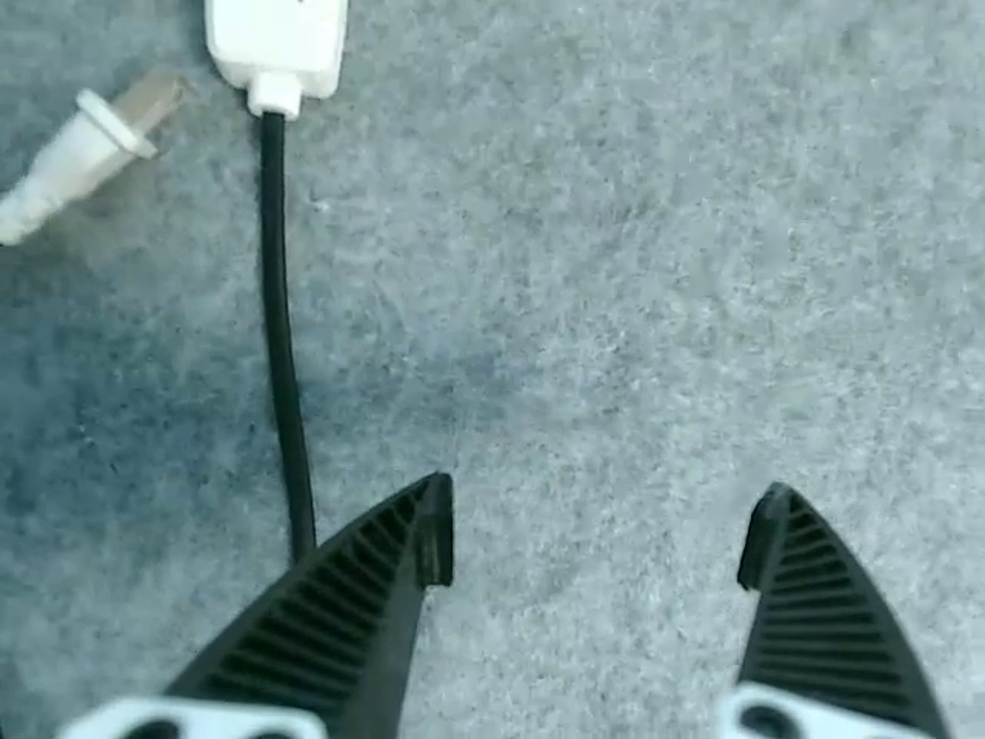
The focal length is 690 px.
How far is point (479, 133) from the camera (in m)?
0.180
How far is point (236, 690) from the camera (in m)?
0.078
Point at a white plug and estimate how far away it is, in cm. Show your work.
Position in the image: (274, 50)
Edges: (214, 60), (340, 60)
Size in pixels = 340 - 214 = 126 px
Real size ≈ 2.8 cm
Distance from the camera = focal length × real size / size in pixels = 690 × 2.8 / 126 = 15.3 cm
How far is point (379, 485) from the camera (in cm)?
16.9
